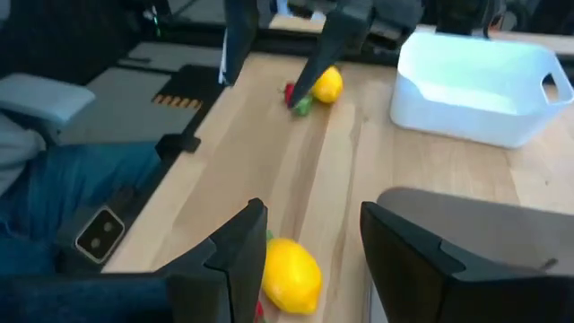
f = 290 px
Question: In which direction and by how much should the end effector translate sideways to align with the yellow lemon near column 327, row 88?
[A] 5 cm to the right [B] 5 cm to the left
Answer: [A]

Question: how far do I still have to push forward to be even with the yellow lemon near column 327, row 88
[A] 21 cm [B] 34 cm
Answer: [B]

